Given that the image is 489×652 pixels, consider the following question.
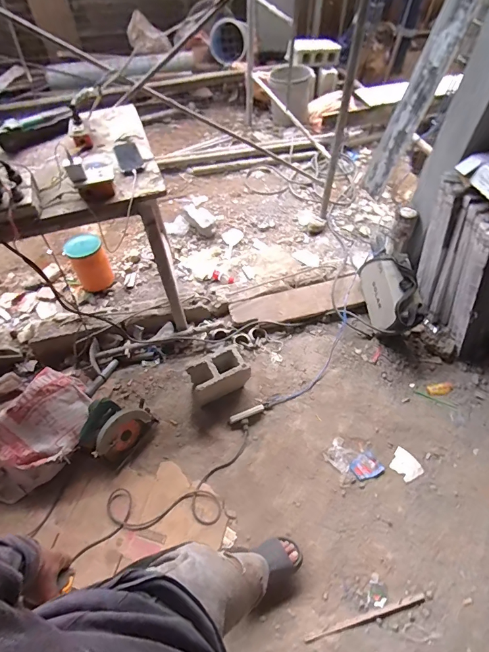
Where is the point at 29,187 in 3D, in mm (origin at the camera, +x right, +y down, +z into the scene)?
(-640, -413, 1115)

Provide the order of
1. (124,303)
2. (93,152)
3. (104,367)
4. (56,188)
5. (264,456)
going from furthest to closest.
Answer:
(124,303) > (104,367) > (264,456) > (93,152) > (56,188)

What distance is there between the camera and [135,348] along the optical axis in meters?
1.735

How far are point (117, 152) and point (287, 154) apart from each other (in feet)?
5.320

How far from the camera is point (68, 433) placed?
4.510 feet

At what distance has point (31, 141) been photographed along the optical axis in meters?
1.351

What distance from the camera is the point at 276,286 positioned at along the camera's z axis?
6.160 ft

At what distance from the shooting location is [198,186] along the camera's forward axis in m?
2.474

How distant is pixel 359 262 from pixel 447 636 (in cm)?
151.5

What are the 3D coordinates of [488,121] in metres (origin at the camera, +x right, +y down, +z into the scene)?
(0.877, -0.736, 1.342)

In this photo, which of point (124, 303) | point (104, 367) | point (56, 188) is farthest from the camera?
point (124, 303)

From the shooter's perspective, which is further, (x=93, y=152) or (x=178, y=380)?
(x=178, y=380)

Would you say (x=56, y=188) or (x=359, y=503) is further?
(x=359, y=503)

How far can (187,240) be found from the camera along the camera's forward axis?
7.081ft

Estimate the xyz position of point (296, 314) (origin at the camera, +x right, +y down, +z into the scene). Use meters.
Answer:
(0.248, -0.055, 1.781)

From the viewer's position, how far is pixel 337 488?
1.397 meters

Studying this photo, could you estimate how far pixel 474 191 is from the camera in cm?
141.3

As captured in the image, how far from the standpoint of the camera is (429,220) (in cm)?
169.5

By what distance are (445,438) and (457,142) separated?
1161 mm

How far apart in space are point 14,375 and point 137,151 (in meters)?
1.154

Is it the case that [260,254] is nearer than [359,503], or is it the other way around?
[359,503]

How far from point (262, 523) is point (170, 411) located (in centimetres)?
62.3

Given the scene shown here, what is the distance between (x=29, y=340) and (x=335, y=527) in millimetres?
1543
